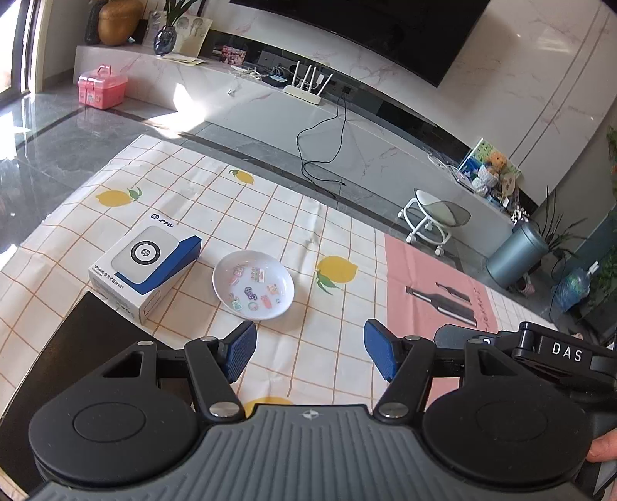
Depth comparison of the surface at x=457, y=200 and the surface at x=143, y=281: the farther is the surface at x=457, y=200.
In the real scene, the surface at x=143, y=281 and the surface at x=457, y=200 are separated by 1.586 m, point to point.
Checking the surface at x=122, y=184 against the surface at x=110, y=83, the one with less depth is the surface at x=122, y=184.
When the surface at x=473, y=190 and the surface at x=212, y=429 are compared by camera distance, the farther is the surface at x=473, y=190.
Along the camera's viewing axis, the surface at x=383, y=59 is 1.222 m out.
